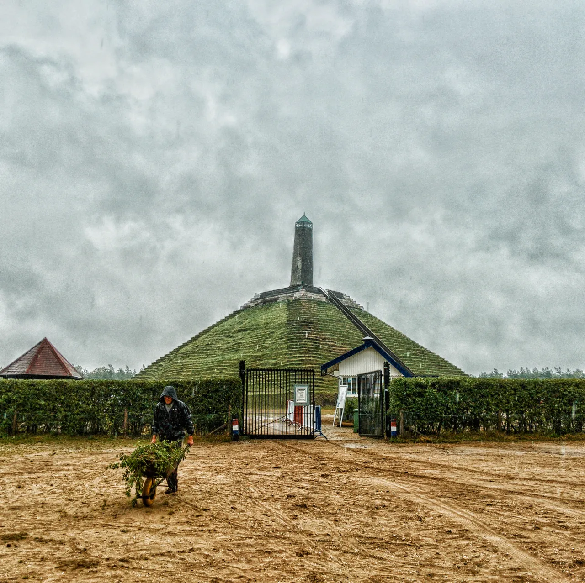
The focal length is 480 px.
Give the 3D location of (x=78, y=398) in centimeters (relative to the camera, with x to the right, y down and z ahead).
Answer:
(-726, 365, 1614)

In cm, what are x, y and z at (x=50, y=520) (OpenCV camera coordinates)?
(-323, 306, 633)

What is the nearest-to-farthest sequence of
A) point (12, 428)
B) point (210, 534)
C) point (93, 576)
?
1. point (93, 576)
2. point (210, 534)
3. point (12, 428)

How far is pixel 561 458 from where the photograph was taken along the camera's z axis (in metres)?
12.1

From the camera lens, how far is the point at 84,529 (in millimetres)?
5941

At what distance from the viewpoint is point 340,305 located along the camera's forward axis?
221 feet

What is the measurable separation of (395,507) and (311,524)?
158 centimetres

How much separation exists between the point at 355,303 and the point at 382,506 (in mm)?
65127

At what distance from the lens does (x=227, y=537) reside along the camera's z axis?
571 cm

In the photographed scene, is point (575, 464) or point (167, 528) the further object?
point (575, 464)

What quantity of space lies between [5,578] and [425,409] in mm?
13790

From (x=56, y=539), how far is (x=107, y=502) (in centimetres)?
178

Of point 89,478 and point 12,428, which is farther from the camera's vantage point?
point 12,428

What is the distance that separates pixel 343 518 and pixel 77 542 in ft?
11.0

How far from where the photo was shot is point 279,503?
7312mm

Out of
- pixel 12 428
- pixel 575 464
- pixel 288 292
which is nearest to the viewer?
pixel 575 464

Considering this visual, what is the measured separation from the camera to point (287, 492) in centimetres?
811

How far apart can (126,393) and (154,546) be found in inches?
458

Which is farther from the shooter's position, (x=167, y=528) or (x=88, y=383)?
(x=88, y=383)

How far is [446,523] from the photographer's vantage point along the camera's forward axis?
6289 millimetres

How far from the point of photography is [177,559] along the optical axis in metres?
4.97

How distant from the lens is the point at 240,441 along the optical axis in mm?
15719

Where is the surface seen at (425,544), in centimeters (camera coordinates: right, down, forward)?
(155, 294, 551)
